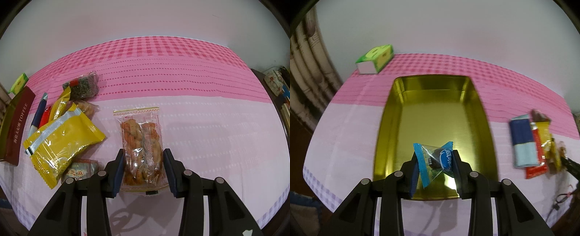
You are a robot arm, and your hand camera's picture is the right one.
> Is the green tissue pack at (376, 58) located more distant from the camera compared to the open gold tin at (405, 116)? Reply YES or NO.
YES.
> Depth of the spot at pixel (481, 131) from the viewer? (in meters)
0.194
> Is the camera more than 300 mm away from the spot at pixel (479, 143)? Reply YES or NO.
NO.
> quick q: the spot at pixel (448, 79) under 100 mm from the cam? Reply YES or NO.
NO.
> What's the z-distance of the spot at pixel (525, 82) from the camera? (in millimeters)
337
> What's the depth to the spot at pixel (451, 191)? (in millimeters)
155
